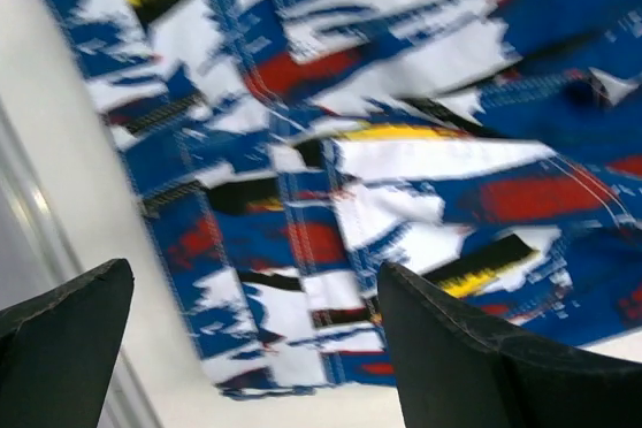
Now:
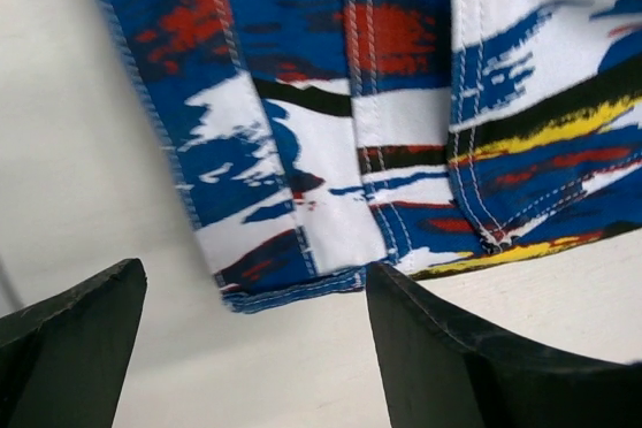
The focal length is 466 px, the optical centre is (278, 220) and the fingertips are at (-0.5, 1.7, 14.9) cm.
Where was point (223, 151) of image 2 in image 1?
[218, 315]
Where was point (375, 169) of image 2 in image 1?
[325, 326]
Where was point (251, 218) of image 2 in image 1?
[235, 357]
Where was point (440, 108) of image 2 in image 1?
[355, 283]
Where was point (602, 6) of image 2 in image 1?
[435, 222]
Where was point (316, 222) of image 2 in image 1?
[278, 363]
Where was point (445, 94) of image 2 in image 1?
[353, 275]
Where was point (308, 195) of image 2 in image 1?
[273, 346]
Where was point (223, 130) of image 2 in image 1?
[218, 303]
